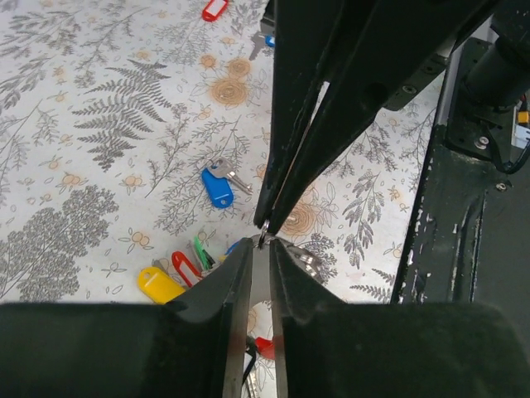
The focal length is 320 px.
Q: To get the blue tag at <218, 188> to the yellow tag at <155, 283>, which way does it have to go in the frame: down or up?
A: down
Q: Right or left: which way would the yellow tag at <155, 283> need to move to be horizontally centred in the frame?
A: right
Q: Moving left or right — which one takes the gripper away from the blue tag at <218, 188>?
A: right
